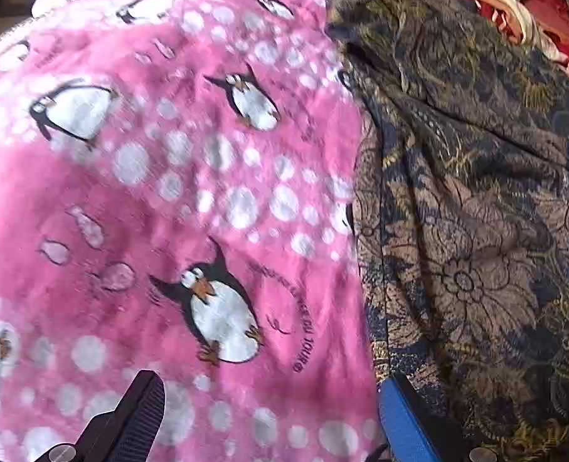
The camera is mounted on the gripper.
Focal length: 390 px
Query: How far does the camera sit from the spot at pixel (337, 283)? (Unit: centimeters) Round it.
Result: About 19 cm.
Query: Point to a dark floral garment. It may not be in the frame, in which case answer 'absent'.
Result: (514, 227)
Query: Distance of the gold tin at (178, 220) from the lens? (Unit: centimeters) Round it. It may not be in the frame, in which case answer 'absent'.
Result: absent
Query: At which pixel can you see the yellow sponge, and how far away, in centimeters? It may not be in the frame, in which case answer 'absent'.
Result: absent
Query: What's the 3D distance the spot at pixel (385, 199) to the pink penguin-print blanket at (163, 203)? (Unit: centimeters) Round it. It may not be in the frame, in which case answer 'absent'.
Result: About 12 cm.
